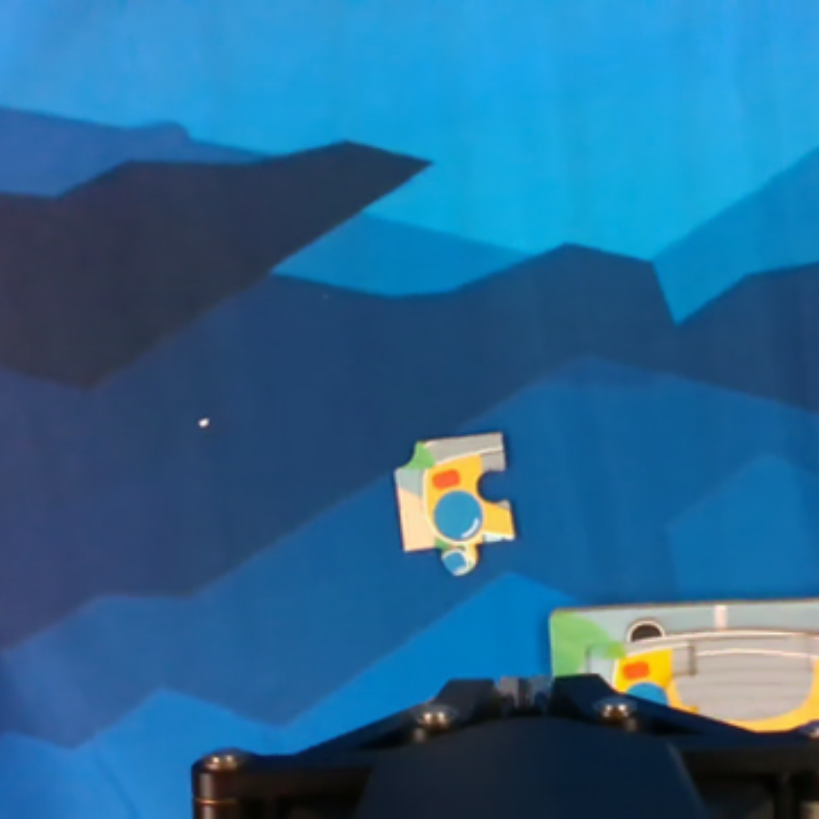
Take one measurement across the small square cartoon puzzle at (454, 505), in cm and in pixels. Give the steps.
Real span ≈ 5.0 cm
Endpoints: (446, 440), (463, 573)
Span in the image = √((463 − 446)² + (573 − 440)²) = 134 px
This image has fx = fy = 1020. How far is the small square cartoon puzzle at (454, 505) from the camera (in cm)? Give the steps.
Depth = focal length × real span / span in the image = 1020 × 5.0 / 134 = 38.1 cm
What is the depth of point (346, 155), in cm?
35.7
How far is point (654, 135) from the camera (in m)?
0.35
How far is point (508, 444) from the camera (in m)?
0.37
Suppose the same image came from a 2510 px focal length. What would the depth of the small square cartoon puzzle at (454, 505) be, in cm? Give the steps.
Depth = focal length × real span / span in the image = 2510 × 5.0 / 134 = 93.7 cm
